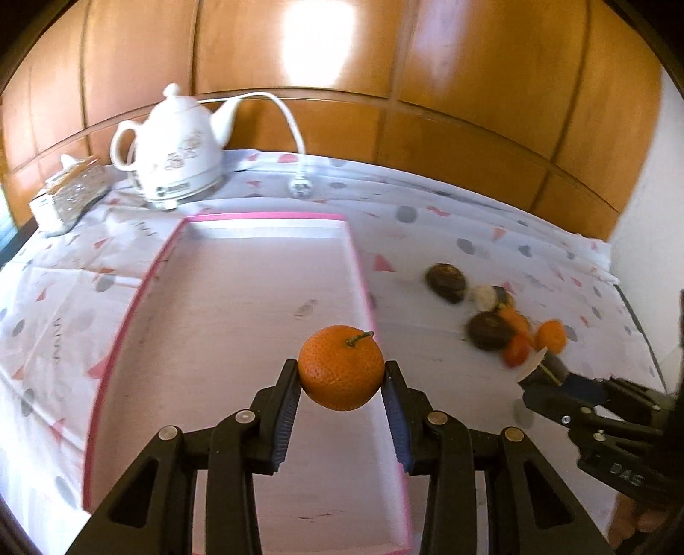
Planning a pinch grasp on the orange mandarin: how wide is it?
37 mm
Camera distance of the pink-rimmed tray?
271 mm
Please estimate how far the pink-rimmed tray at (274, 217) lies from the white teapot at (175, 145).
199 mm
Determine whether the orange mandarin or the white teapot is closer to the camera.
the orange mandarin
